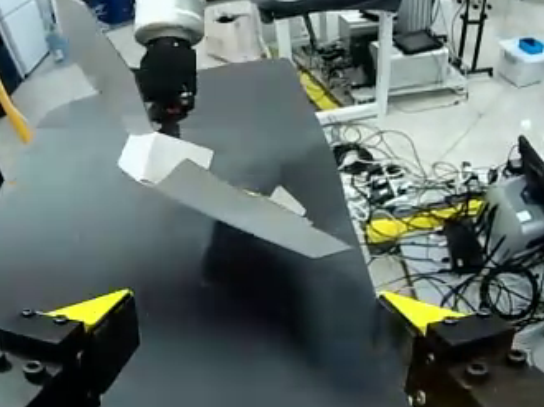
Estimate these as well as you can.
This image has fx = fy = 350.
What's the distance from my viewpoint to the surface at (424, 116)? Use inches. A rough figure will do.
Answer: I'd say 71in.
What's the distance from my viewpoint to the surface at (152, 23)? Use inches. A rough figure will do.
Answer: I'd say 15in.
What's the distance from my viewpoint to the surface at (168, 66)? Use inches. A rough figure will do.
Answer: I'd say 15in.
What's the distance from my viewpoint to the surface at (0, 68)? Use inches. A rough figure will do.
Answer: I'd say 110in.
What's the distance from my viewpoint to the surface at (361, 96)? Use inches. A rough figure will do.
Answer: I'd say 74in.
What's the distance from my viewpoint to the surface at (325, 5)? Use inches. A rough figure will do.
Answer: I'd say 49in.
